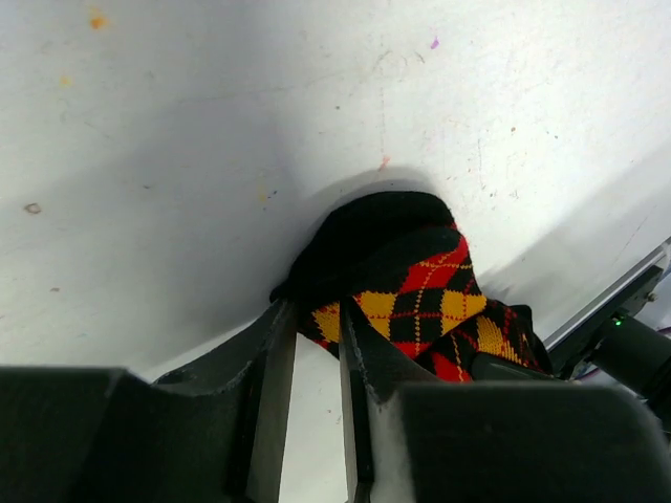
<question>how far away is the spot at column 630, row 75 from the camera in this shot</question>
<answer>21.2 cm</answer>
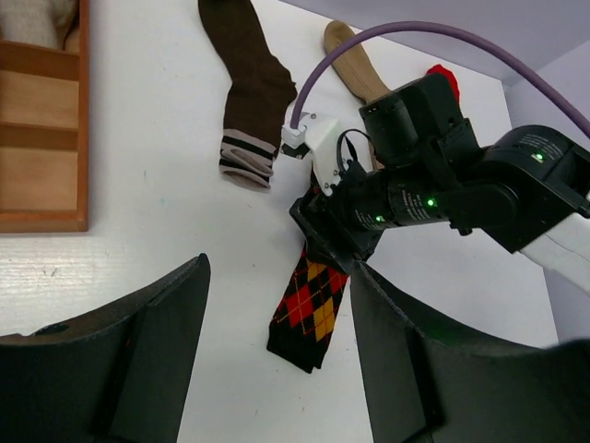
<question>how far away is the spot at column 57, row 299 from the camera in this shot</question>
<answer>34.6 cm</answer>
